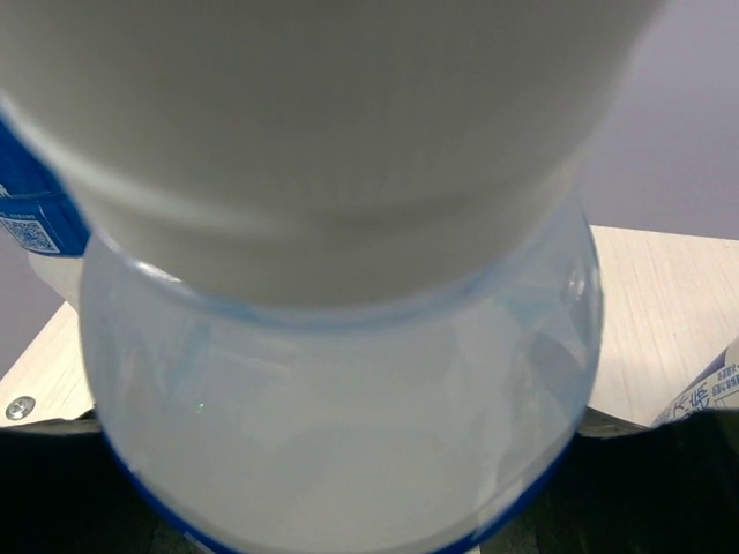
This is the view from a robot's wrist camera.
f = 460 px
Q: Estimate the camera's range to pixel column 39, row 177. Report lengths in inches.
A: ~5.0 inches
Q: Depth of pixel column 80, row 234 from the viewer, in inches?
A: ~5.6 inches
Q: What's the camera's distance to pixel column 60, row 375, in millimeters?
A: ~222 millimeters
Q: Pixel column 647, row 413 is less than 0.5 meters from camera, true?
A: yep
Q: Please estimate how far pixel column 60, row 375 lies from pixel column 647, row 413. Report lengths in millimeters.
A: ~283 millimeters
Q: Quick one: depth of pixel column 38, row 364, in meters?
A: ~0.226 meters
